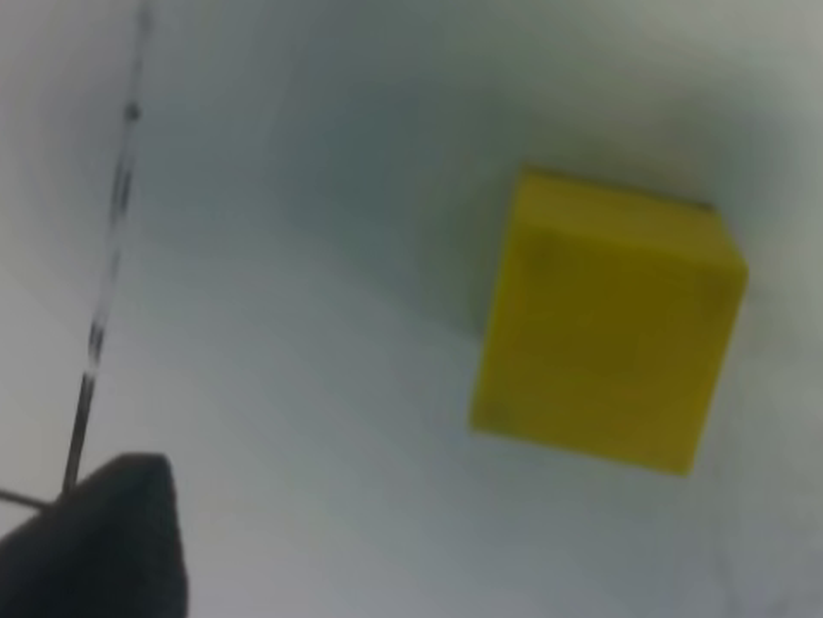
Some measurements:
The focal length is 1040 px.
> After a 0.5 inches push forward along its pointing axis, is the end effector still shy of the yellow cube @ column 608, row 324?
Yes
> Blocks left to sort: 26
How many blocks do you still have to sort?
26 blocks
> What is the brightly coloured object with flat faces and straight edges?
A yellow cube
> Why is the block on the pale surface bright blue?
The block isn't blue; it is yellow.
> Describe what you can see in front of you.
A yellow cube sits on a pale, greyish-white surface with soft shadows around it. A thin, broken dark line runs down the left side, and a dark shape, probably part of my gripper, is at the bottom left corner.
